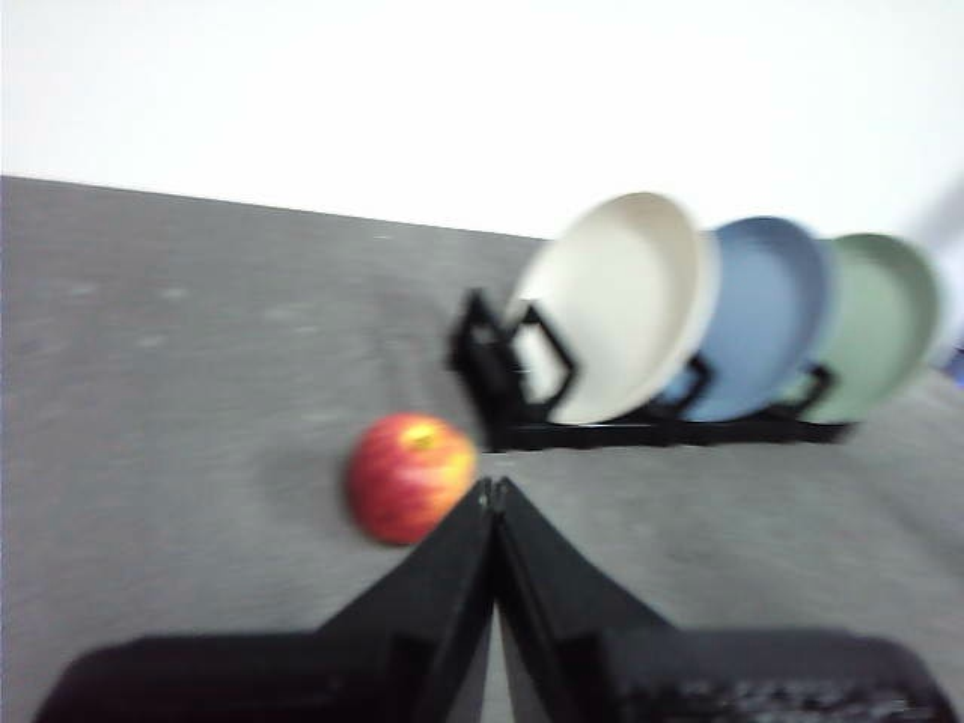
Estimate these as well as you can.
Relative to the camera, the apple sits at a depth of 39.3cm.
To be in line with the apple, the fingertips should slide 4.8cm left.
